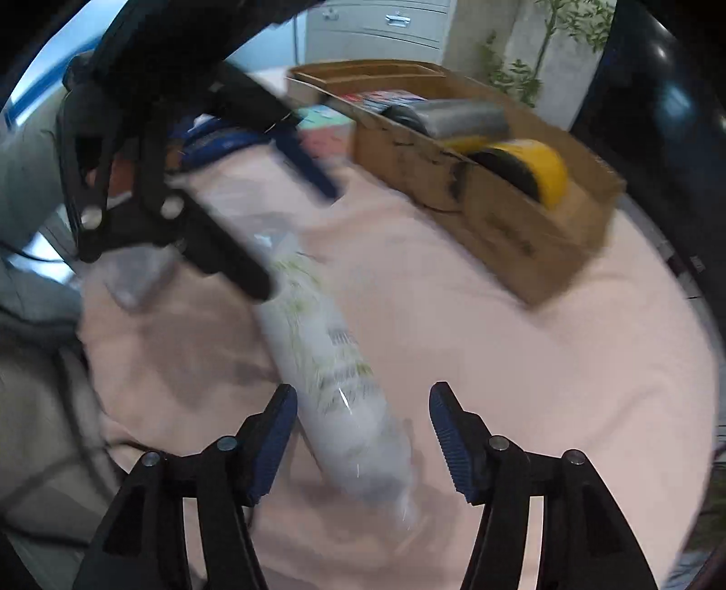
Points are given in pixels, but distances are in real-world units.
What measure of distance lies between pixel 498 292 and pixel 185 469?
25.7 cm

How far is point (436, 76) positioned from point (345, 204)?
0.442m

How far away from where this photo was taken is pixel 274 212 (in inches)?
10.52

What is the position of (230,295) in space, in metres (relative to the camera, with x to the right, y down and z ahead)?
(-0.113, -0.012, 0.221)

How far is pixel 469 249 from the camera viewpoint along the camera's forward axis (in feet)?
0.833

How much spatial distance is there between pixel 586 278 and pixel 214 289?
400mm

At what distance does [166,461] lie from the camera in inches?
2.41

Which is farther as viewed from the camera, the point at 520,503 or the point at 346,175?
the point at 346,175

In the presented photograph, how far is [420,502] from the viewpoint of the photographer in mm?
159

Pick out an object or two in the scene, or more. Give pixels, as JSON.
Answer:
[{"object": "cardboard box", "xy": [521, 218]}, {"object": "long clear plastic-wrapped tube", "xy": [336, 363]}, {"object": "pink cloth", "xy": [499, 363]}, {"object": "drawer cabinet", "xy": [381, 27]}, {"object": "yellow roll", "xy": [544, 167]}]

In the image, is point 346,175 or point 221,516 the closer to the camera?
point 221,516

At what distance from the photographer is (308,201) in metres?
0.274

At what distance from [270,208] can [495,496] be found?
0.296 meters

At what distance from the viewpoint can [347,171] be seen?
0.996 feet

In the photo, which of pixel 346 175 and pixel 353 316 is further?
pixel 346 175

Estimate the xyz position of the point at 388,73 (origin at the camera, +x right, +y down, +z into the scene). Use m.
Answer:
(0.054, -0.481, 0.417)

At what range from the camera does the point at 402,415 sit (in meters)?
0.186

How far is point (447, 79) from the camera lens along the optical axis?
16.54 inches
